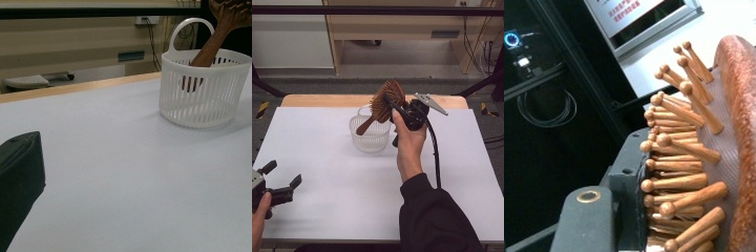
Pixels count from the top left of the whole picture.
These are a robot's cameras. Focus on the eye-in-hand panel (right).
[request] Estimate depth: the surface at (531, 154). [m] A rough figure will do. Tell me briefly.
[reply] Roughly 1.4 m from the viewpoint.
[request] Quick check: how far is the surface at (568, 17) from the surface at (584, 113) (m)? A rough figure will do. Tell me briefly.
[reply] About 0.5 m, straight-line.
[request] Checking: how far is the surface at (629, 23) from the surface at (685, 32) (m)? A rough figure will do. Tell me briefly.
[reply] The distance is about 0.3 m.
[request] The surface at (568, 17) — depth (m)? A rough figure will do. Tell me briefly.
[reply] Looks like 1.4 m.
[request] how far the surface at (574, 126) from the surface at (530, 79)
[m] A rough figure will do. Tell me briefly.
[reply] approx 0.3 m
